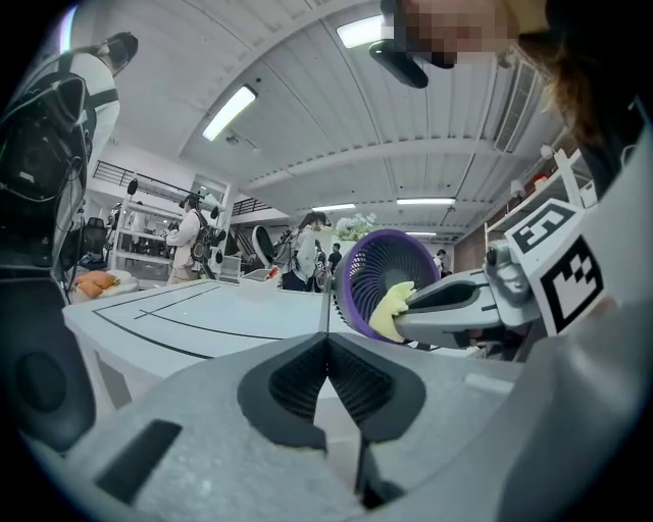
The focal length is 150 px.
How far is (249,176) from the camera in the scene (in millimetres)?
3277

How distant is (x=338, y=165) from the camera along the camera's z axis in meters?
2.461

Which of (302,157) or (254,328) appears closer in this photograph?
(254,328)

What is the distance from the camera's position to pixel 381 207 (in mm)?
3976

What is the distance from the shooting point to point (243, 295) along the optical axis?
16.98 inches

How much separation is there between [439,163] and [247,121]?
10.351 feet

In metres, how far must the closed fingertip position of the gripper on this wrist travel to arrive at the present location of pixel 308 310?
0.350

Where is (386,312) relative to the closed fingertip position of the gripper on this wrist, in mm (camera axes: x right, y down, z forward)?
(53, 4, 36)

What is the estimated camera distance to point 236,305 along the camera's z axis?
35.5 centimetres

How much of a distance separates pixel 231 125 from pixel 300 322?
9.661 feet

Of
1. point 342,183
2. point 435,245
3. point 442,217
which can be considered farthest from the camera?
point 435,245

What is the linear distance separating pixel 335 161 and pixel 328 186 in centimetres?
111.9

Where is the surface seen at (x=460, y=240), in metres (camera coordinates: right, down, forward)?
(4.798, -0.568, 4.447)

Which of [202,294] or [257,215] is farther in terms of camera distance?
[257,215]

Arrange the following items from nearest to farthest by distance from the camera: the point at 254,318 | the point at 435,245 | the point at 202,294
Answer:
the point at 254,318 < the point at 202,294 < the point at 435,245

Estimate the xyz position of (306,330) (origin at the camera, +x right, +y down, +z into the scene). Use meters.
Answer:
(-0.039, 0.152, 0.291)

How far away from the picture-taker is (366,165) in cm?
256.6

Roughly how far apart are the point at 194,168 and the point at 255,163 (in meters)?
1.368

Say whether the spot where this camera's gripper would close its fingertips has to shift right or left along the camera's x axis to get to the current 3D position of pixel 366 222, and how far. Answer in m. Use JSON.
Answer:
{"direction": "right", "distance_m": 0.140}

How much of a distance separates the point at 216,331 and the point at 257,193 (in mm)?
4464

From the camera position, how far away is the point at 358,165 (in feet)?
8.540

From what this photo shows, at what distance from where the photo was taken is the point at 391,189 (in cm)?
319.6

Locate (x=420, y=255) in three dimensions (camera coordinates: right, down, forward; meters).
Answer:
(0.139, -0.001, 0.205)

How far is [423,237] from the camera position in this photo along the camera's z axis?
192.99 inches

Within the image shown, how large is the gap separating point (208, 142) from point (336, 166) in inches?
96.49

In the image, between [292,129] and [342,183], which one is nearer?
[292,129]

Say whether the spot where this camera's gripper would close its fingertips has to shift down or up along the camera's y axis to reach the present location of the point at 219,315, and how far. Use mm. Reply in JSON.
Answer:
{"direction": "down", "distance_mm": 70}
